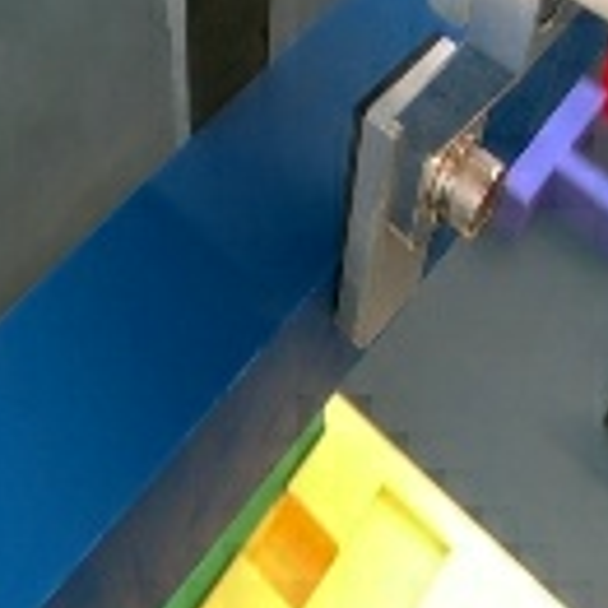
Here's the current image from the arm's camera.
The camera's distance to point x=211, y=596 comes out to 12.6 in.
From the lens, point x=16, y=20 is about 16.3 in away.
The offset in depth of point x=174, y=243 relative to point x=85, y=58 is -11.7 in.
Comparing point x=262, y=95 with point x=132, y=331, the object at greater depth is point x=262, y=95.
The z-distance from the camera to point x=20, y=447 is 4.7 in.
